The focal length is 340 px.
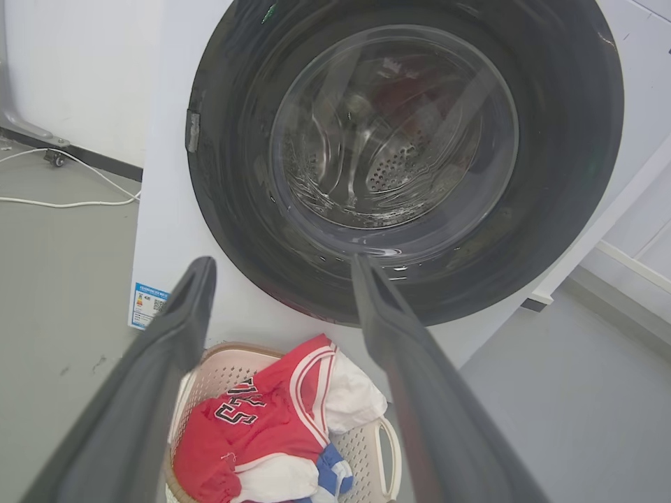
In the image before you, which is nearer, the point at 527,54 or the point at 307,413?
the point at 527,54

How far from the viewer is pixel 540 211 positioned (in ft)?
1.448

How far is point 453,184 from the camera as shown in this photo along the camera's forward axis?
19.86 inches

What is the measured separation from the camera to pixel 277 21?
33.7 centimetres

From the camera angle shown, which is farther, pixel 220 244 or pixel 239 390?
pixel 239 390

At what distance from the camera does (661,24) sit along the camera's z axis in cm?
37.0

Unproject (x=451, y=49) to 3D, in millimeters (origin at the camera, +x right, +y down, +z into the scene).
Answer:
(125, -221, 378)

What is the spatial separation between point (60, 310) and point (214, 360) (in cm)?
37.0

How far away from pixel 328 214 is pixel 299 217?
0.048 metres

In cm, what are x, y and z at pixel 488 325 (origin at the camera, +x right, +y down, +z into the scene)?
(25.3, 12.4, 60.2)

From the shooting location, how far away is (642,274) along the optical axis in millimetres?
1630

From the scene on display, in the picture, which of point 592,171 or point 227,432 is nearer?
point 592,171

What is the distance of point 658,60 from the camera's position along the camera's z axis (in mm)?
388

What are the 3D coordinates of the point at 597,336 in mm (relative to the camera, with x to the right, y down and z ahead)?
(995, 324, 1395)

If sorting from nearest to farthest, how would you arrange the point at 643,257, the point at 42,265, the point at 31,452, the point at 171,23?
the point at 171,23, the point at 31,452, the point at 42,265, the point at 643,257

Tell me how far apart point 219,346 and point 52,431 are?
0.908 feet

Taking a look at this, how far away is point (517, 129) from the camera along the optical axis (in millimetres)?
410

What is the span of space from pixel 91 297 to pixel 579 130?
2.808 feet

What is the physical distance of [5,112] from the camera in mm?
912

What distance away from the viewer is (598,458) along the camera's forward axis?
34.40 inches

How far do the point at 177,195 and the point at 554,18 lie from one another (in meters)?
0.477

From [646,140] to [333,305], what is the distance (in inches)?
17.52

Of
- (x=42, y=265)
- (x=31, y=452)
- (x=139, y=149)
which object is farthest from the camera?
(x=139, y=149)
